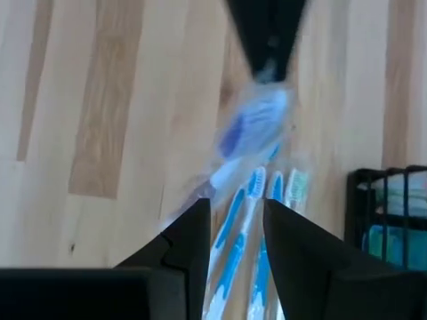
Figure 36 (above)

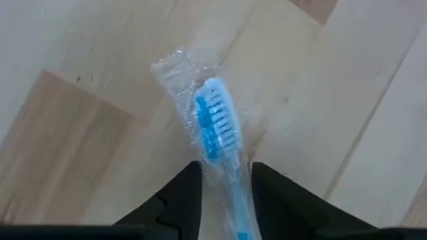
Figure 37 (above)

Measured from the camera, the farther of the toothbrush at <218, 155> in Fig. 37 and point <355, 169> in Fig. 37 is point <355, 169> in Fig. 37.
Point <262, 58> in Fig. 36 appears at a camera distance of 7.8cm.
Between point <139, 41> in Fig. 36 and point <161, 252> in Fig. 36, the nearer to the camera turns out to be point <161, 252> in Fig. 36.
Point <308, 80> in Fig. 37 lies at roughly 11.8cm from the camera.
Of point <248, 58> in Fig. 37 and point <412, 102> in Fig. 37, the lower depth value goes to point <248, 58> in Fig. 37.
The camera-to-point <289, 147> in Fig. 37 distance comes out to 11.8cm.
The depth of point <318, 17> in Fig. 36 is 31.3cm.
